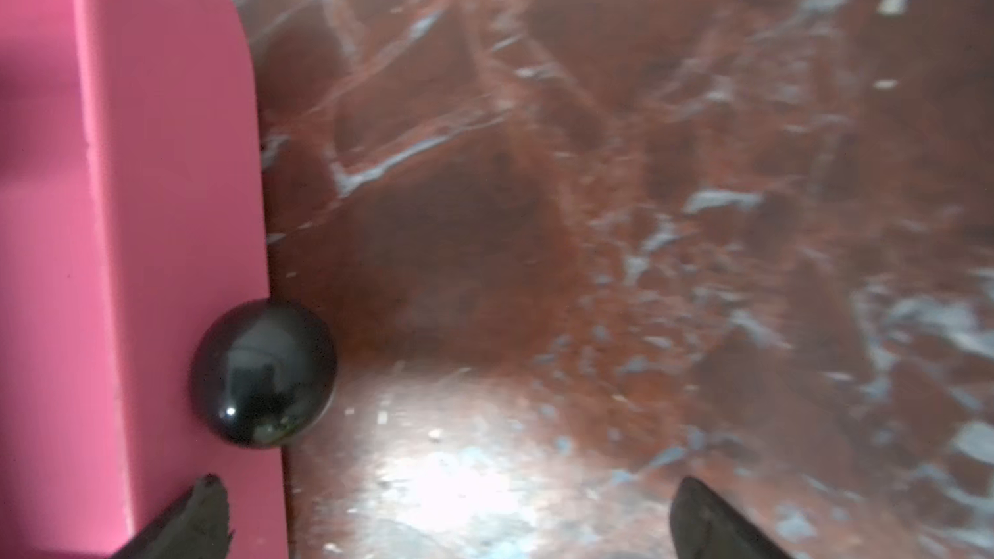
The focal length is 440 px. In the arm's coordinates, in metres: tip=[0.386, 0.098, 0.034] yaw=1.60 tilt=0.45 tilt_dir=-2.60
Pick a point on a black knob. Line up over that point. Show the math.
Black knob: at (264, 367)
Spot straight below the gripper: (469, 436)
Gap right in the image ≈ -0.035 m
Gap up in the image ≈ 0.027 m
Image right, in the arm's axes = (cos(yaw), sin(yaw)) = (cos(1.60), sin(1.60)) = (-0.029, 1.000)
Image up, in the arm's axes = (-sin(yaw), cos(yaw)) = (-1.000, -0.029)
Move = gap right * image right + gap up * image up = -0.035 * (-0.029, 1.000) + 0.027 * (-1.000, -0.029) = (-0.026, -0.036) m
Target = tip + move = (0.386, 0.098) + (-0.026, -0.036) = (0.360, 0.062) m
Distance to move = sqrt((-0.026)^2 + (-0.036)^2) = 0.044 m
Lined up already (within 0.02 m)? 0.044 >= 0.02, so no
